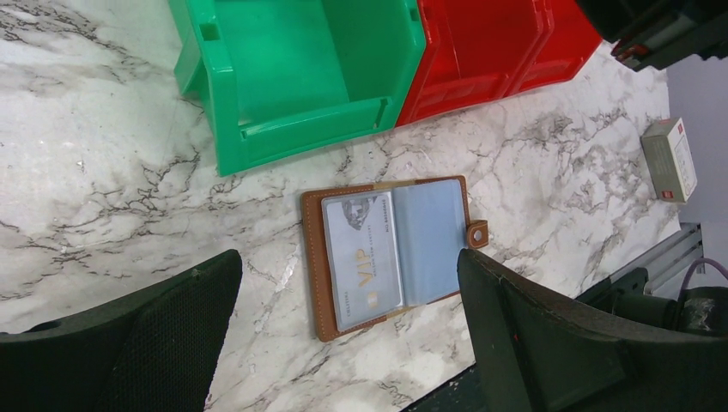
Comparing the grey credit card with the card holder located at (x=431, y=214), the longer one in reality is the card holder.
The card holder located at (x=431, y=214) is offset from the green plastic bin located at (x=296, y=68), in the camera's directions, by 9.8 cm right, 9.8 cm down and 4.8 cm forward.
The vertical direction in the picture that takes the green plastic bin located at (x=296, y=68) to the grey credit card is down.
